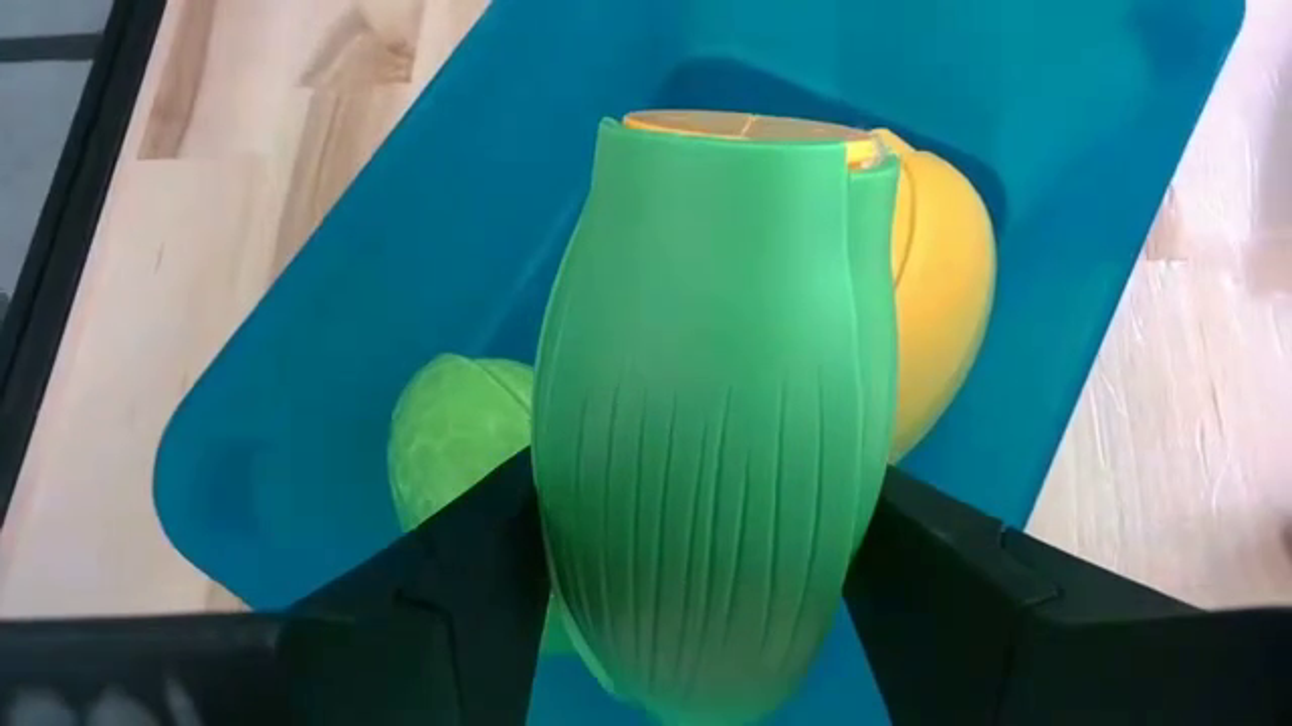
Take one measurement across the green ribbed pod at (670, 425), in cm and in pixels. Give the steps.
True span ≈ 4.2 cm
Edges: (534, 412), (887, 446)
Apparent span = sqrt((887 - 534)^2 + (446 - 412)^2) = 355 px
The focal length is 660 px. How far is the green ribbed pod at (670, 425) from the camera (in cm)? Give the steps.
Distance from the camera = focal length * true span / apparent span = 660 * 4.2 / 355 = 7.8 cm
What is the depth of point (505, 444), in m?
0.117
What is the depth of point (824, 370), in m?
0.071
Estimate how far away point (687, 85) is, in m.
0.196
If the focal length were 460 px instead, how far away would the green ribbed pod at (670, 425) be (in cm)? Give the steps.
Distance from the camera = focal length * true span / apparent span = 460 * 4.2 / 355 = 5.4 cm
